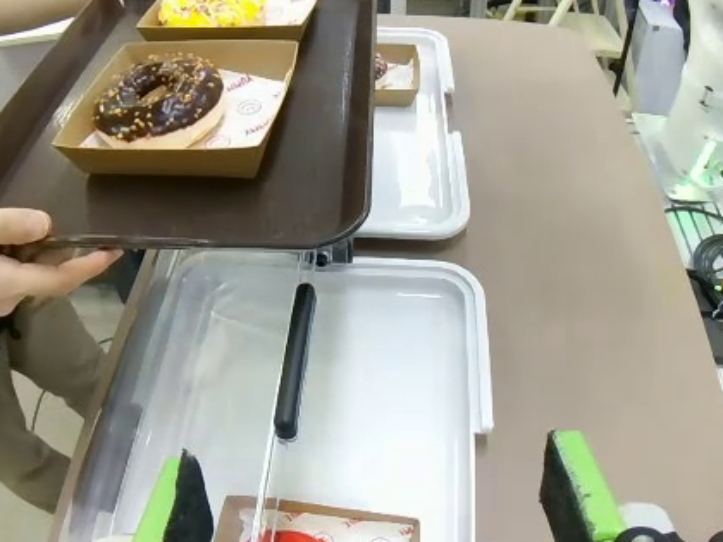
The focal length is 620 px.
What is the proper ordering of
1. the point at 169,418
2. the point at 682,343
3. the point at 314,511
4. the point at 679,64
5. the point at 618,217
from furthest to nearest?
the point at 679,64, the point at 618,217, the point at 682,343, the point at 169,418, the point at 314,511

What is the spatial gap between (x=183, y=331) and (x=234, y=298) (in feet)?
0.202

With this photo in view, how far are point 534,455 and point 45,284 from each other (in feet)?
1.305

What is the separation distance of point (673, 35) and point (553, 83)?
1.394 m

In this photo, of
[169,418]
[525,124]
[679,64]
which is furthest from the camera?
[679,64]

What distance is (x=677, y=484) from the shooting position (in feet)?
1.549

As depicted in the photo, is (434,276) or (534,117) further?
(534,117)

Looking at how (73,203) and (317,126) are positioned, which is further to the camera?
(317,126)

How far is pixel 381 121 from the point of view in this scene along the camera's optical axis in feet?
2.574

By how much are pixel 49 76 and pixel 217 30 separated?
0.537ft

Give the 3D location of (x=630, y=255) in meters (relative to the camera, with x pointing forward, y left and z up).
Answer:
(0.648, -0.298, 0.017)

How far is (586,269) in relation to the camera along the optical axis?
63.3cm

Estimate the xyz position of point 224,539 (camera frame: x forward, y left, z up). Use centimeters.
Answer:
(42.1, 9.8, -19.7)

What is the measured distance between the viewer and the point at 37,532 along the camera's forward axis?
4.052 ft

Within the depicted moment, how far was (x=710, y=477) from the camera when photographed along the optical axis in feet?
1.552

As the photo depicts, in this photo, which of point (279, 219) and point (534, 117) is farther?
point (534, 117)

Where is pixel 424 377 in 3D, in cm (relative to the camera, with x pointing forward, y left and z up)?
(54.1, -5.6, -9.3)

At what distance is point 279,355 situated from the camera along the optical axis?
0.549 metres

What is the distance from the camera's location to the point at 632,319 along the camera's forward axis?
59.1 cm

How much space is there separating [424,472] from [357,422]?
71 mm

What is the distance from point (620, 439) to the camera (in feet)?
1.651

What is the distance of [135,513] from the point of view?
44.1cm

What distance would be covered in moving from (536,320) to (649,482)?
191mm
